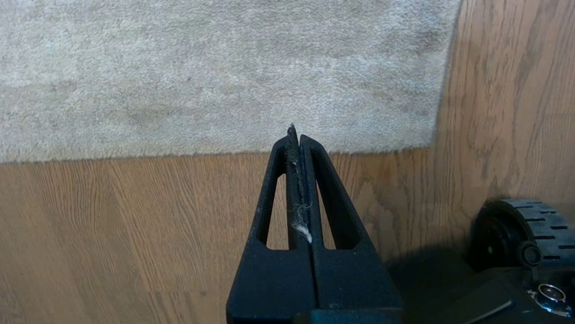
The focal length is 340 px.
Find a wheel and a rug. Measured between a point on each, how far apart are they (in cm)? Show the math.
Wheel: pixel (514, 221), depth: about 45.8 cm
Rug: pixel (138, 64), depth: about 44.2 cm
Gap in the image plane: about 55.5 cm
Depth gap = 45.8 - 44.2 = 1.6 cm
Distance = sqrt(gap in the image plane^2 + depth gap^2) = sqrt(55.5^2 + 1.6^2) = 55.5 cm
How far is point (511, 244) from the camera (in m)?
0.452
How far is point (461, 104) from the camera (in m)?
0.463
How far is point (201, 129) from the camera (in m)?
0.480
